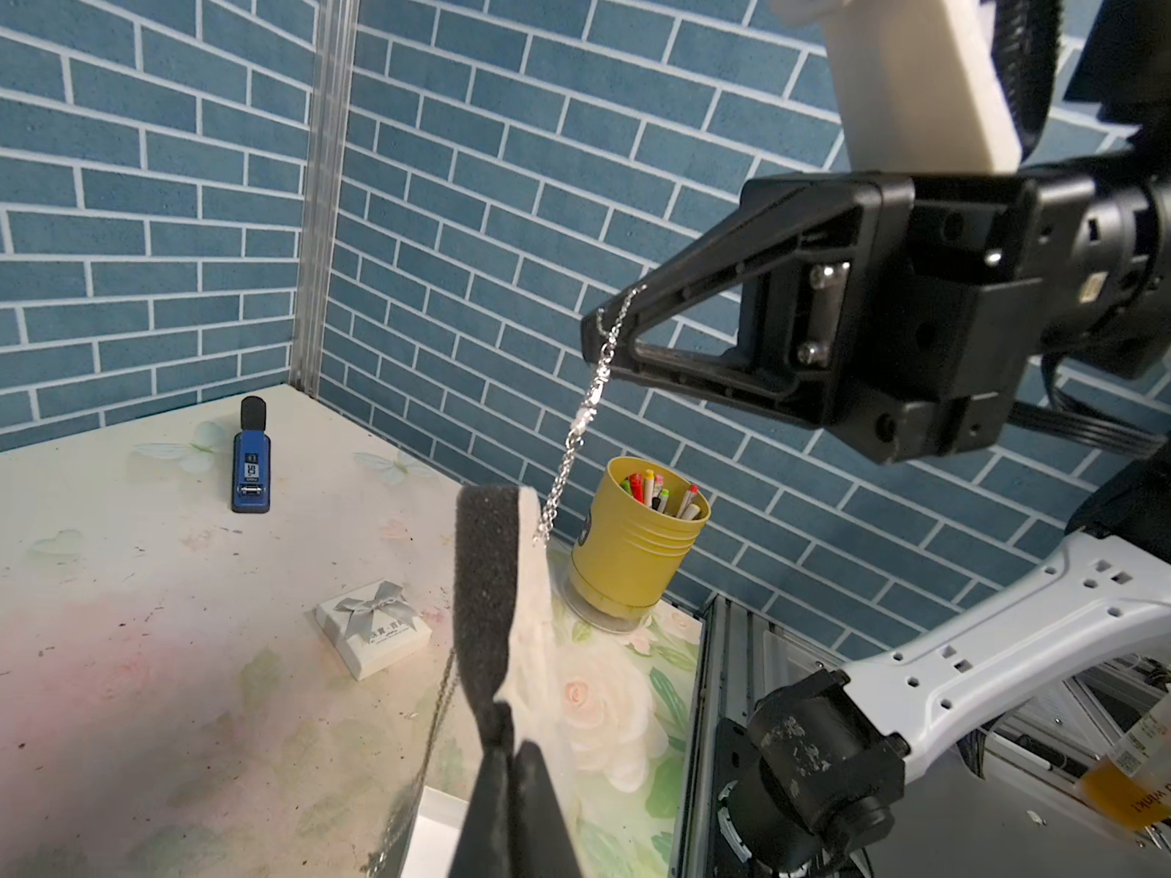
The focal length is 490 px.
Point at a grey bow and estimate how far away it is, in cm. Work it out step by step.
Position in the image: (388, 601)
Opposite edges: (348, 621), (402, 600)
Size in pixels = √((402 - 348)² + (621 - 600)²) = 58 px
Actual size ≈ 4.9 cm
Depth = focal length × actual size / size in pixels = 490 × 4.9 / 58 = 41.4 cm
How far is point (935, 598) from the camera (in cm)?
56.2
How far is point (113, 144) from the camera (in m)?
0.485
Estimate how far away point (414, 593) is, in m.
0.499
